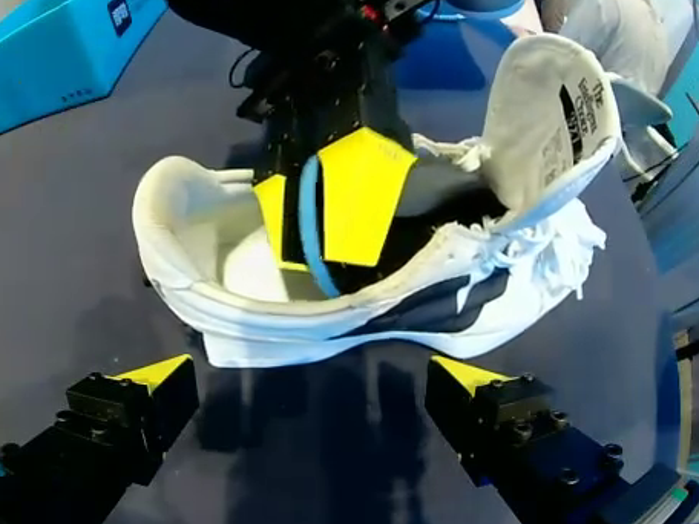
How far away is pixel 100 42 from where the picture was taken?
221 millimetres

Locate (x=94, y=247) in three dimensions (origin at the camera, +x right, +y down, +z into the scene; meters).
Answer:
(-0.199, -0.008, 0.197)

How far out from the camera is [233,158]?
24.4 centimetres

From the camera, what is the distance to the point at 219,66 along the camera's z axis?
0.298 metres

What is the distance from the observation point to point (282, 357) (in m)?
0.174

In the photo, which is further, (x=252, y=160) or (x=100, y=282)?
(x=252, y=160)

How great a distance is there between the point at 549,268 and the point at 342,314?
5.15 inches

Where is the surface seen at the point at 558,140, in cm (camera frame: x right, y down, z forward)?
(8.1, -4.3, 9.8)

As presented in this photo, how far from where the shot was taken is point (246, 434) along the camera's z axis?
16.6 cm

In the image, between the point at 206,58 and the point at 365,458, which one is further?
the point at 206,58

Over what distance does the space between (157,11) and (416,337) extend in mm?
591

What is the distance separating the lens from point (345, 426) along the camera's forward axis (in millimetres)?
176

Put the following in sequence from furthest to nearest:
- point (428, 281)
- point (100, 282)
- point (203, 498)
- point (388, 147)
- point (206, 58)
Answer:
1. point (206, 58)
2. point (100, 282)
3. point (203, 498)
4. point (428, 281)
5. point (388, 147)

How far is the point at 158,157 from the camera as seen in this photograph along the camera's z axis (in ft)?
0.780

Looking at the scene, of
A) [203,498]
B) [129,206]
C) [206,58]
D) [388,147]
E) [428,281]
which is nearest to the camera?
[388,147]

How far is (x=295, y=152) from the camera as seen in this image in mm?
120

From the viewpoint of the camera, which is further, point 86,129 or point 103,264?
point 86,129

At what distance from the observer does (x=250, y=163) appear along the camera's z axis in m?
0.244

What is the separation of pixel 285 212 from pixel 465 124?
0.254 m

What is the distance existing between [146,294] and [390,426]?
181mm

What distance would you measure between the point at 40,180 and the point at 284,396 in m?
0.327

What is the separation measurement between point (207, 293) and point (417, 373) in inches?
5.50

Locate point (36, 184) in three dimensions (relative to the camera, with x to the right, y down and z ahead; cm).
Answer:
(-32.4, -7.5, 21.1)
